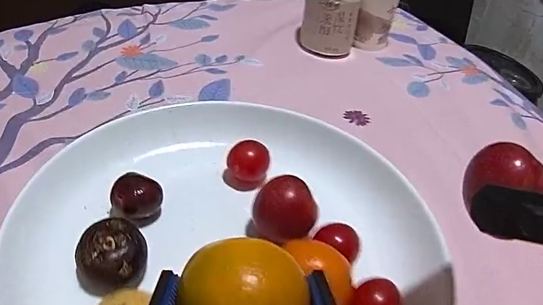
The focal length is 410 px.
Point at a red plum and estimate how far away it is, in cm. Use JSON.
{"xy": [284, 207], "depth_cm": 22.6}
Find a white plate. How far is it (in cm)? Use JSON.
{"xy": [49, 210], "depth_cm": 23.2}
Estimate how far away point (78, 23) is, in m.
0.485
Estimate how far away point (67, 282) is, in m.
0.213
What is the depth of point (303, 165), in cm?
29.2
